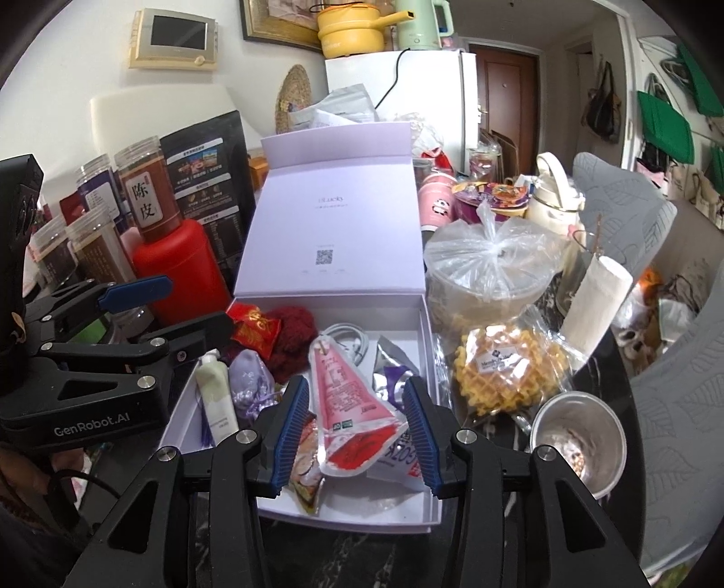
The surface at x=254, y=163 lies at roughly 51.1 cm from the camera.
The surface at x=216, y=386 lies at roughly 21.8 cm from the camera.
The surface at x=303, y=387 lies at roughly 10.9 cm from the camera.
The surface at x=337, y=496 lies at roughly 18.8 cm from the camera.
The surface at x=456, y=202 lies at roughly 39.8 cm from the camera.
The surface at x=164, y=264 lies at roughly 24.6 cm from the camera.
